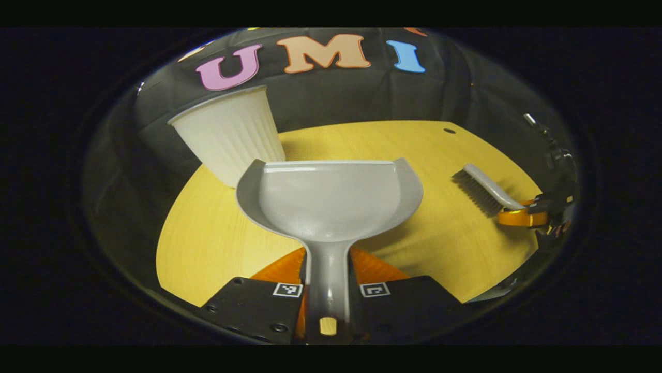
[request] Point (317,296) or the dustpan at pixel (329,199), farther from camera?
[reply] dustpan at pixel (329,199)
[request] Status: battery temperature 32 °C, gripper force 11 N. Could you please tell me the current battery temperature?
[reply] The battery temperature is 32 °C.
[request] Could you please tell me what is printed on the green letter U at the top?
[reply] The letter U is actually pink rather than green, and I can't see anything printed on it.
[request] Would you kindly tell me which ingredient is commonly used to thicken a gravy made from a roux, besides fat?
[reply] Flour
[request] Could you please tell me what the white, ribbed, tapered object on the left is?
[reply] A waste bin
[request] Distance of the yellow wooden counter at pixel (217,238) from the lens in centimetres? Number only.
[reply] 22
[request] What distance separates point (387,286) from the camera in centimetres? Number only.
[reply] 7
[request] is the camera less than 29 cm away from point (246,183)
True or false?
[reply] true
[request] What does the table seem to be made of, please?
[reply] It seems to be made of light-coloured wood or a wood-look laminate.
